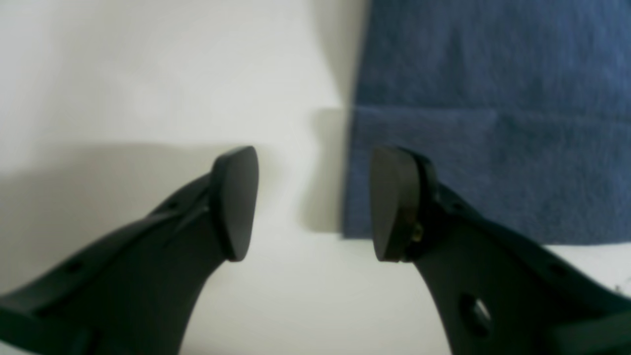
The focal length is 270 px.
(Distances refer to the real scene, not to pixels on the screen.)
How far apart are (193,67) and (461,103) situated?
0.14 metres

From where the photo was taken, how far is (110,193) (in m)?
0.15

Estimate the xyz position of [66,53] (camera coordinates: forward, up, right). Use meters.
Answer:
(0.141, 0.068, -0.137)

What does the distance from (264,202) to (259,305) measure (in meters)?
0.06

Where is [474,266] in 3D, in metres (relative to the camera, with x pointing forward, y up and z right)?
(0.067, -0.022, 0.039)

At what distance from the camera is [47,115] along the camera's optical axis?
145 mm

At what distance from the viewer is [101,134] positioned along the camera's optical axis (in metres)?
0.15

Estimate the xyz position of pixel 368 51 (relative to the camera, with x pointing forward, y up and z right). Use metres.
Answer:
(0.136, 0.066, 0.024)

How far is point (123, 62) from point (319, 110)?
107 mm

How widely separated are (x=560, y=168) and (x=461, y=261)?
123mm

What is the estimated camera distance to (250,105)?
0.467 ft

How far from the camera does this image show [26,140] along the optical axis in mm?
147

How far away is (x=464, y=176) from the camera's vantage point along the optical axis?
0.487 ft

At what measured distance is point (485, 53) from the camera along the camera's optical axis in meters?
0.14

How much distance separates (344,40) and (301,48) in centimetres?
2.3

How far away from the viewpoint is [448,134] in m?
0.14

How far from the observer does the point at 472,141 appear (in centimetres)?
14.6

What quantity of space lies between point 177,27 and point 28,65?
3.42 inches
